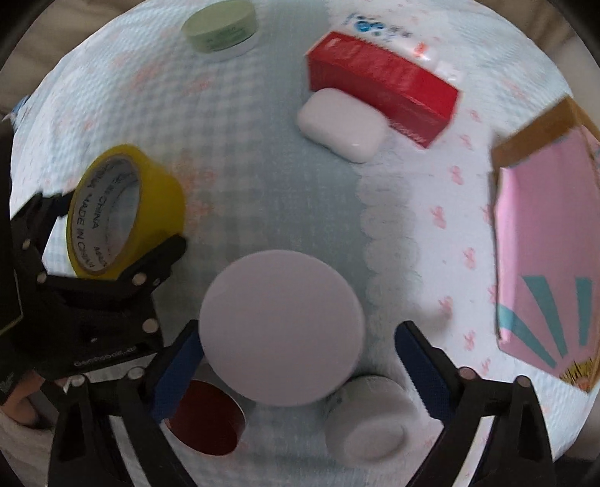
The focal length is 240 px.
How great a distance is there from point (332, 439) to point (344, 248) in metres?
0.118

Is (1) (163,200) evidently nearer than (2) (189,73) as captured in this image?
Yes

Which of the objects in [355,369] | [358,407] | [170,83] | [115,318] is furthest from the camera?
[170,83]

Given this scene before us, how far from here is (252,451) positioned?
0.415ft

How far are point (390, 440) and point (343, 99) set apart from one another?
21.7 cm

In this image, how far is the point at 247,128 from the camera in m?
0.152

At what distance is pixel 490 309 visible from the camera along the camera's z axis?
133mm

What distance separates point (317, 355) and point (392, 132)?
0.154 meters

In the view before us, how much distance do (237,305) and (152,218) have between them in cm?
7.2

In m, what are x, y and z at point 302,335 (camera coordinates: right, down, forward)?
(0.001, 0.039, 0.094)

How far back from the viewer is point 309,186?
0.146 m

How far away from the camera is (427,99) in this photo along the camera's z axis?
11.5 cm

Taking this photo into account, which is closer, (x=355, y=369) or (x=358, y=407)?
(x=358, y=407)

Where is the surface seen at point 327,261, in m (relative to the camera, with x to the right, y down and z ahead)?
(0.017, 0.011, 0.141)

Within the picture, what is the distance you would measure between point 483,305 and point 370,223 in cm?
11.3

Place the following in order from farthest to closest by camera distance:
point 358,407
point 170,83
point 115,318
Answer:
point 170,83
point 358,407
point 115,318

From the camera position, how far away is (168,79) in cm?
16.2

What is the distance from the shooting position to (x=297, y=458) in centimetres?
12.5

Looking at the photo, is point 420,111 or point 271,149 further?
point 271,149

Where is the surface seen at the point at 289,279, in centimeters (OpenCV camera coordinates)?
(-0.4, 1.5, 9.8)

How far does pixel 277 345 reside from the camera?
0.309 ft

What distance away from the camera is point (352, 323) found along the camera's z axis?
9.5 cm

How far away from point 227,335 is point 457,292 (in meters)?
0.150
